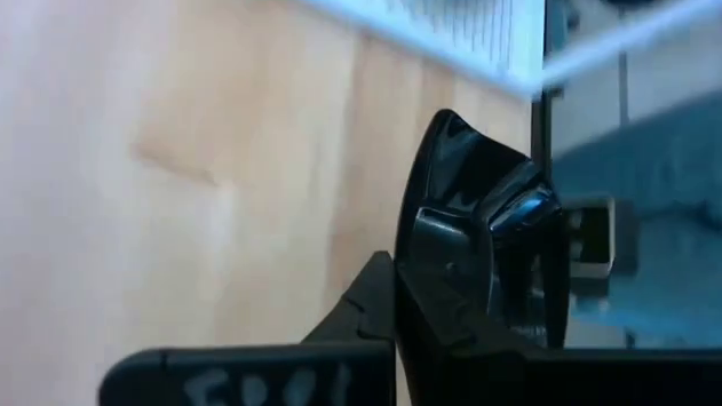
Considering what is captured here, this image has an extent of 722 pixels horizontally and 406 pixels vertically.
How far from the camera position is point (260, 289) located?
6.36 inches

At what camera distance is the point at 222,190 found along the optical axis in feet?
0.522

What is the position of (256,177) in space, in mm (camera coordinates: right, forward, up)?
(-47, 166, 11)

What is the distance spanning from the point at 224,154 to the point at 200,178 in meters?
0.015

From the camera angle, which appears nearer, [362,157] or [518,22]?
[362,157]

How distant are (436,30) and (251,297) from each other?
0.185 m

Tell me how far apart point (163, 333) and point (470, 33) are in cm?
23.7

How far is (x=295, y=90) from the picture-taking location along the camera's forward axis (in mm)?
180

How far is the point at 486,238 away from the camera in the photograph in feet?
0.435

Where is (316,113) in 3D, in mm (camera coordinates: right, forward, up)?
(-22, 183, 44)

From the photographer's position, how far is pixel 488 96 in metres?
0.240

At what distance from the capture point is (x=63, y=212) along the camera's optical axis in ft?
0.436

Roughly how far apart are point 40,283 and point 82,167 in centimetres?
4.3

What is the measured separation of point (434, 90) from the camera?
22.0 cm

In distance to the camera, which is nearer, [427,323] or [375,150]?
[427,323]

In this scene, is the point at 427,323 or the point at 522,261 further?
the point at 522,261

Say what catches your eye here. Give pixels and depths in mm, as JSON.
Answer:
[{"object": "glossy black plate", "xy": [475, 236], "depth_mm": 130}]

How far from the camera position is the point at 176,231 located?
149 mm
